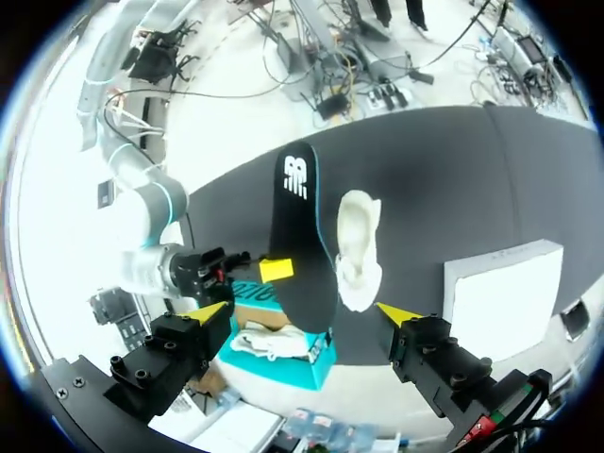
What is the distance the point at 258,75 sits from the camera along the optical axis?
135.4 centimetres

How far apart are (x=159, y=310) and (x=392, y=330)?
332.5 centimetres

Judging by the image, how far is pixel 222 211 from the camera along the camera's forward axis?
658 mm

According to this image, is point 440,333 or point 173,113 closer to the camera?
point 440,333

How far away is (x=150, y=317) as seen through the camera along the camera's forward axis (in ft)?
6.850

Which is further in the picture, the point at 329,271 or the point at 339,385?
the point at 339,385

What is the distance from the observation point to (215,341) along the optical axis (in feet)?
0.288

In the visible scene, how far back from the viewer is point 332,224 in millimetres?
501

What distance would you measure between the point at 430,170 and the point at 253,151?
4.526 ft

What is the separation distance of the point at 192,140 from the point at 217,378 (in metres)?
3.427

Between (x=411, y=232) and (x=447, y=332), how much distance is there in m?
0.411

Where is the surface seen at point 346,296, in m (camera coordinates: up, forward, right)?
(-0.155, 0.454, 0.105)

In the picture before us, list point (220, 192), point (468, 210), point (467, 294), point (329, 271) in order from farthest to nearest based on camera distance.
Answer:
1. point (220, 192)
2. point (468, 210)
3. point (467, 294)
4. point (329, 271)

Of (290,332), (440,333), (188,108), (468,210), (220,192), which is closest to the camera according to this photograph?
(440,333)

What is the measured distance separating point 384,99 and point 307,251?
1.125 m

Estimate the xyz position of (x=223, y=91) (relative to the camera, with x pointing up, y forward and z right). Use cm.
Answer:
(143.6, 153.2, -81.3)

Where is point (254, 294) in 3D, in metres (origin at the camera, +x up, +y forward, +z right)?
(-0.172, 0.517, -0.134)

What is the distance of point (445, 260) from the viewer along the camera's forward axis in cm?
38.9

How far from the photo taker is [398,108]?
87.9 cm

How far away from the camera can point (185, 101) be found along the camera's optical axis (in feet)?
5.911

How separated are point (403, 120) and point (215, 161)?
1702mm

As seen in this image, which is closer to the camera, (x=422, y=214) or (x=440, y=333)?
(x=440, y=333)

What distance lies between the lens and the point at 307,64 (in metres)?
0.845
